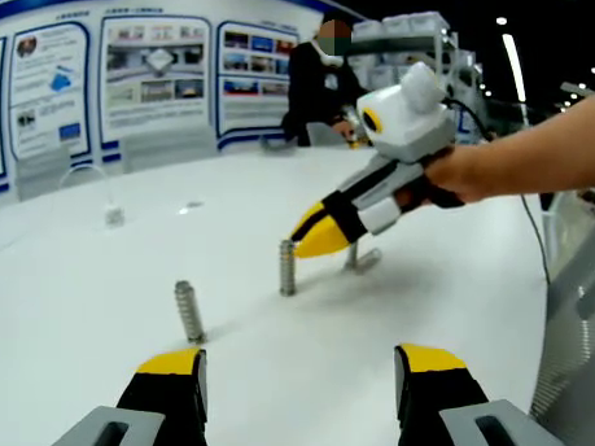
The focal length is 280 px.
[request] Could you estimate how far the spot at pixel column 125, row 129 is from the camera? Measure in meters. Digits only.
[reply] 1.700
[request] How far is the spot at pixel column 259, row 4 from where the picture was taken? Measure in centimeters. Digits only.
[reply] 204.1
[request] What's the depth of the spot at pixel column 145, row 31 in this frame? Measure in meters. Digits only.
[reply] 1.502
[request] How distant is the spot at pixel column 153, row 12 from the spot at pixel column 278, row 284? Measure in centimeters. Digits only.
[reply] 236.5
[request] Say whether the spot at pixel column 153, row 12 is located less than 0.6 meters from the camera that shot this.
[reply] No
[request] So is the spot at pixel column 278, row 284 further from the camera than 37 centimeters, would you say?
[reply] No
